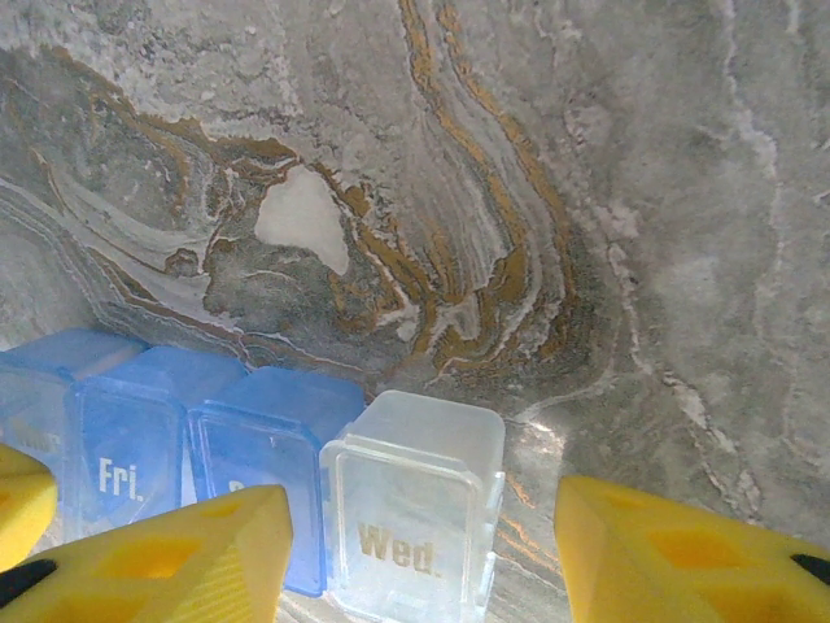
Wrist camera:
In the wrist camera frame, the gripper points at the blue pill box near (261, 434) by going up.
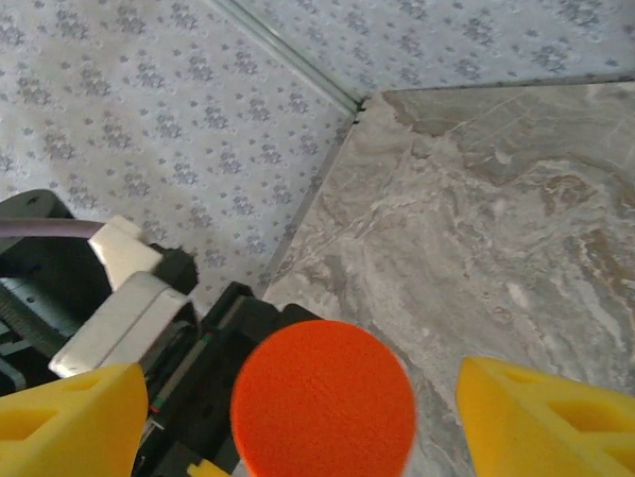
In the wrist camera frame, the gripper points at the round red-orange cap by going down.
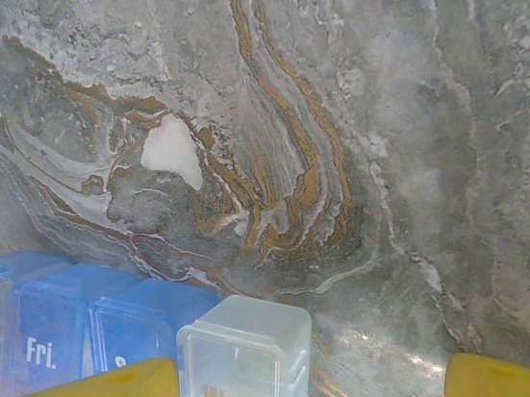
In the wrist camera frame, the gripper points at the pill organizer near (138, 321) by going up.
